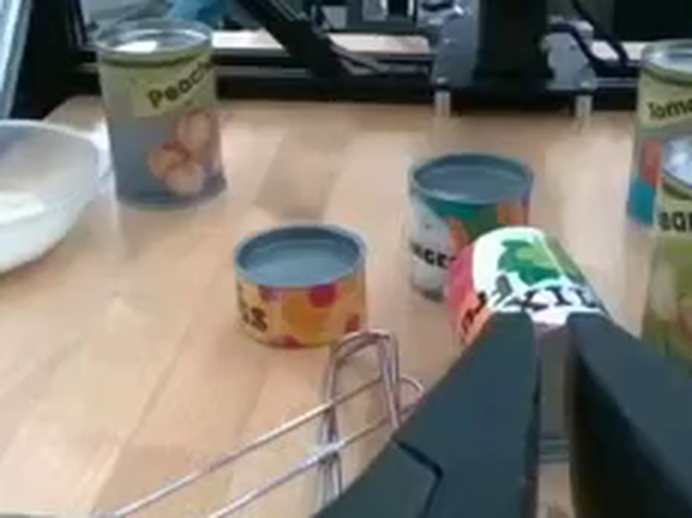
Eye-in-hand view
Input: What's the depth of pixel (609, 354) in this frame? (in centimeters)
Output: 8.9 centimeters
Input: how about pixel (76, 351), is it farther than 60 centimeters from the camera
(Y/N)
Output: N
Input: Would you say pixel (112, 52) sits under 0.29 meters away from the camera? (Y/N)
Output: N
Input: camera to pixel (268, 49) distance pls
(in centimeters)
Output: 80.3 centimeters
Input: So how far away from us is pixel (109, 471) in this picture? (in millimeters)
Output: 393 millimeters
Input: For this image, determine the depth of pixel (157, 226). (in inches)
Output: 22.9 inches
